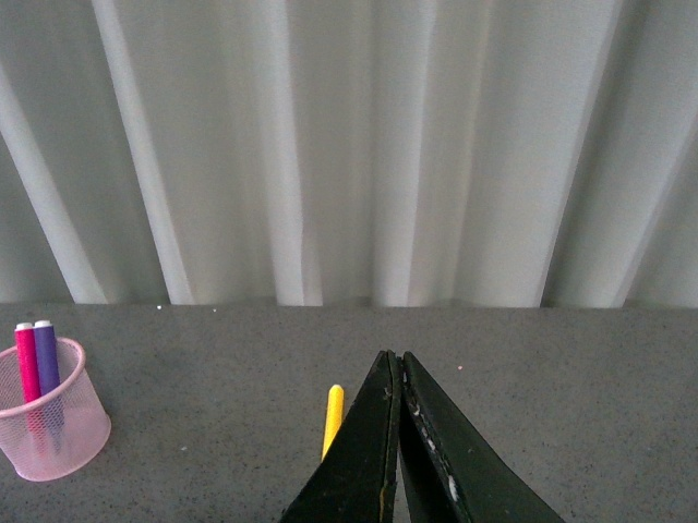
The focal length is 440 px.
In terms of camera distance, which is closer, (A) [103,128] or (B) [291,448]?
(B) [291,448]

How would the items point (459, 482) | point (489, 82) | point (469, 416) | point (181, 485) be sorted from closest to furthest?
point (459, 482) < point (181, 485) < point (469, 416) < point (489, 82)

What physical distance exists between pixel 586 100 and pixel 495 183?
0.13 metres

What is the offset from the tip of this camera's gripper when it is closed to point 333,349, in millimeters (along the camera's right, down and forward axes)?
(-28, 80, 440)

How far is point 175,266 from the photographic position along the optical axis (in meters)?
0.59

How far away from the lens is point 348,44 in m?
0.48

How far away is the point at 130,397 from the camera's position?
47.1cm

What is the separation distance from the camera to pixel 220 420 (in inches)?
17.47

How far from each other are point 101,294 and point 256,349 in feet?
0.85

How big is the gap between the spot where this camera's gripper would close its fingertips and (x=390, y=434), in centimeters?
2.9

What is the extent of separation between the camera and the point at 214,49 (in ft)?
1.58

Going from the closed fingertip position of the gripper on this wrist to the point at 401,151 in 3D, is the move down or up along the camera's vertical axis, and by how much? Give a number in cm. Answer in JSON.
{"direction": "up", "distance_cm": 15.9}

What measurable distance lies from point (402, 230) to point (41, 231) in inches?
19.59

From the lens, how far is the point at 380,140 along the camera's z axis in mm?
528

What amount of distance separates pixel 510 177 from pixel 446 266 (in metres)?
0.15

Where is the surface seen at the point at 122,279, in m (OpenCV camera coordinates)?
(-0.335, 0.019, 0.638)

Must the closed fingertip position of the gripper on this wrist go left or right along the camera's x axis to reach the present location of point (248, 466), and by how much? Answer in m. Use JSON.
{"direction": "left", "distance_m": 0.101}

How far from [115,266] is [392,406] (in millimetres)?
642

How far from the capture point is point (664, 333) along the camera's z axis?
1.842 feet

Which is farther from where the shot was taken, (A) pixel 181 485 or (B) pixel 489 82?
(B) pixel 489 82

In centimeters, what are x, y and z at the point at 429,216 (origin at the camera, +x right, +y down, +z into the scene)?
(10.3, -6.5, 56.2)

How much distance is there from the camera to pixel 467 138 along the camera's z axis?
20.84 inches

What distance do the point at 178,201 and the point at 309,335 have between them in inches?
9.27

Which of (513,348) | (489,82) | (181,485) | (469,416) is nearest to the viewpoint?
(181,485)

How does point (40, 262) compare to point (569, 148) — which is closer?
point (569, 148)

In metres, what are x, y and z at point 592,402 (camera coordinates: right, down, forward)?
(0.260, 0.146, 0.461)

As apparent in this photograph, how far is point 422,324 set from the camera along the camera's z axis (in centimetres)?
58.4
